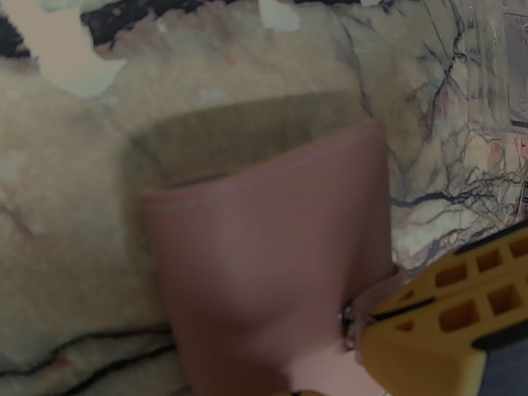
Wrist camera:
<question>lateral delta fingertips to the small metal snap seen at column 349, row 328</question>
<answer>0.9 inches to the right</answer>
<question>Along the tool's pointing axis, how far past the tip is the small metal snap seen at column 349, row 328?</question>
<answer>Approx. 0.7 inches</answer>
